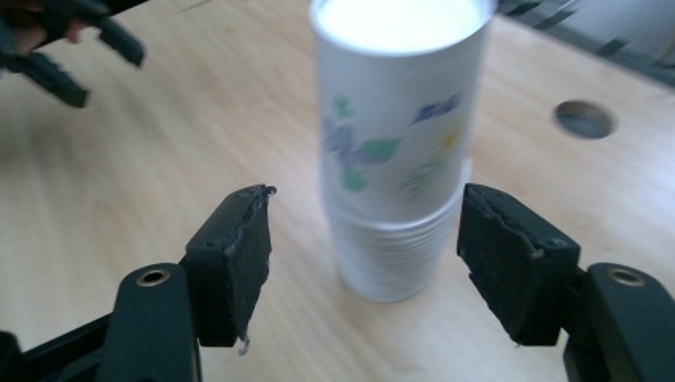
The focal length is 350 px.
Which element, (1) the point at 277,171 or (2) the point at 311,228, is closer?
(2) the point at 311,228

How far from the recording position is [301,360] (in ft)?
0.73

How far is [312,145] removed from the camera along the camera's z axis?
12.77 inches

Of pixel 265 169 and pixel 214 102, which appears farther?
pixel 214 102

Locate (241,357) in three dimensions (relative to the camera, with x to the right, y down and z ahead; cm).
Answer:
(-6.3, 11.0, 22.8)

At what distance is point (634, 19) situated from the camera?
4.341ft

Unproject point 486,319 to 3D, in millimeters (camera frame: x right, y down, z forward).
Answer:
(98, 84, 225)

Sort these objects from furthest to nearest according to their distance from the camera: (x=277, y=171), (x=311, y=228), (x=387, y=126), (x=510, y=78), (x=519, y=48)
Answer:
1. (x=519, y=48)
2. (x=510, y=78)
3. (x=277, y=171)
4. (x=311, y=228)
5. (x=387, y=126)

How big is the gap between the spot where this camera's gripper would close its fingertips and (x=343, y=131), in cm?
2.9

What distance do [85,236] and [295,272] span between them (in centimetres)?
18.9

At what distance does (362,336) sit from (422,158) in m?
0.15

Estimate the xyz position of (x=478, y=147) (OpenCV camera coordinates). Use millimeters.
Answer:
(124, -38, 303)

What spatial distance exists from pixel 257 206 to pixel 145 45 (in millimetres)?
470

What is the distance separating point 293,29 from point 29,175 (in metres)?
0.33

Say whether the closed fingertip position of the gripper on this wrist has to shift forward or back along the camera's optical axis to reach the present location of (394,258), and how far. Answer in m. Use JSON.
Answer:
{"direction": "forward", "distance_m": 0.062}

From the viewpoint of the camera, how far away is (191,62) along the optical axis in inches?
16.43

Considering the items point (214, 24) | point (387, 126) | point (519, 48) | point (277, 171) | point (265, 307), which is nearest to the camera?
point (387, 126)

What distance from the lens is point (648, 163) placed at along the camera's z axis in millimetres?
277

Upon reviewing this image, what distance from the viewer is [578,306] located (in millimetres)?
66

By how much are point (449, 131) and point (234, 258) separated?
8.0cm

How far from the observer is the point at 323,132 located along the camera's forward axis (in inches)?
5.23

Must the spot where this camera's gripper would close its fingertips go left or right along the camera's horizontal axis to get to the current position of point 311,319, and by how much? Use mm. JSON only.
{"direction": "left", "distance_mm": 26}

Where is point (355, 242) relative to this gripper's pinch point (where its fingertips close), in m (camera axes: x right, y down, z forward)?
(0.000, 0.019, 0.057)

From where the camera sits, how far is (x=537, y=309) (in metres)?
0.07

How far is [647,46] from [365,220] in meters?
1.63

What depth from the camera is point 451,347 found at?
218 millimetres

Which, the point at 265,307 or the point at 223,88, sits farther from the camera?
the point at 223,88
